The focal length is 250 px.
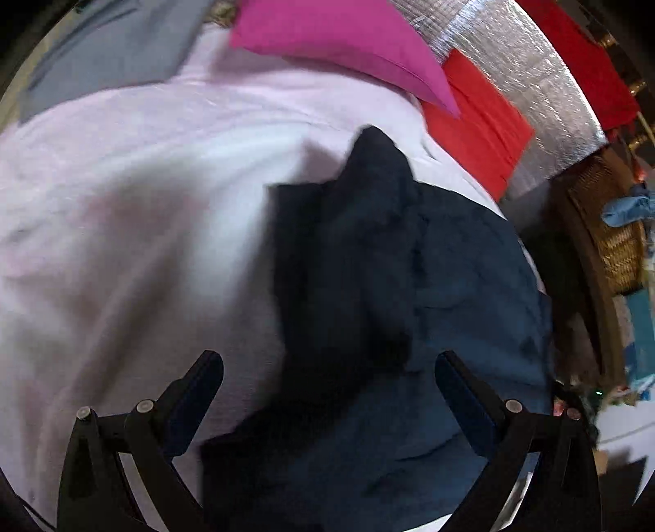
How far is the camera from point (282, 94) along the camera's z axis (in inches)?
10.33

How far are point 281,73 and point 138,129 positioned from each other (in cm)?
21.0

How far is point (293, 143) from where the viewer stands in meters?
0.221

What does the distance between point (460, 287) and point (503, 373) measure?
83 mm

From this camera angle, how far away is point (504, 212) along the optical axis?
0.869 meters

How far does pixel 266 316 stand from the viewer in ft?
0.484

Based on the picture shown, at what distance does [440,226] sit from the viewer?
0.184 meters

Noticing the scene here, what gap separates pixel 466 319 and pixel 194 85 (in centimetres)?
37.6

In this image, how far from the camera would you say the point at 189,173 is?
0.154m

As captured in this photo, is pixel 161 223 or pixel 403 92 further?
pixel 403 92

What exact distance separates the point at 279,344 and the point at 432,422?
10.0 cm

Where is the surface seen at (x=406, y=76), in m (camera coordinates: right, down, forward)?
(0.114, -0.293, 0.258)

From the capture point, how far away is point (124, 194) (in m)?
0.123

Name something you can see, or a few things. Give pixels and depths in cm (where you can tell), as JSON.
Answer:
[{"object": "navy garment", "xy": [409, 311]}, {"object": "pale pink cover", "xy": [123, 205], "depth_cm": 12.1}]

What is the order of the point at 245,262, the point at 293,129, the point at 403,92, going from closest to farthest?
the point at 245,262 → the point at 293,129 → the point at 403,92

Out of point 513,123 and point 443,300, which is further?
point 513,123

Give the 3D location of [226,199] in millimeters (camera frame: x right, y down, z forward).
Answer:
(-72, -58, 162)

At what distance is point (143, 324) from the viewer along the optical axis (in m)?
0.108
